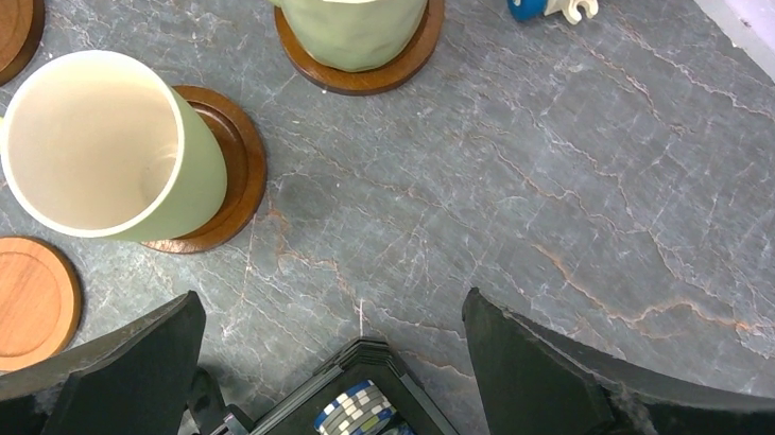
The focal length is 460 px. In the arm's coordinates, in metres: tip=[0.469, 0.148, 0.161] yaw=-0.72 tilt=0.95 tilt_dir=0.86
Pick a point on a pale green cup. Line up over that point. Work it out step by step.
Pale green cup: at (103, 142)
Spot straight below the gripper: (339, 290)
Error right in the image ≈ -0.126 m
Error up in the image ≈ 0.082 m
Image right, in the arm's axes = (cos(yaw), sin(yaw)) = (cos(-0.72), sin(-0.72)) = (0.752, -0.659)
Image up, in the arm's axes = (-sin(yaw), cos(yaw)) = (0.659, 0.752)
Move = error right · image right + error up · image up = -0.126 · (0.752, -0.659) + 0.082 · (0.659, 0.752) = (-0.041, 0.145) m
New position = tip + move = (0.469, 0.148) + (-0.041, 0.145) = (0.428, 0.293) m
Distance to move = √((-0.041)² + 0.145²) = 0.151 m
Lined up to begin with (within 0.02 m)? 0.151 ≥ 0.02, so no
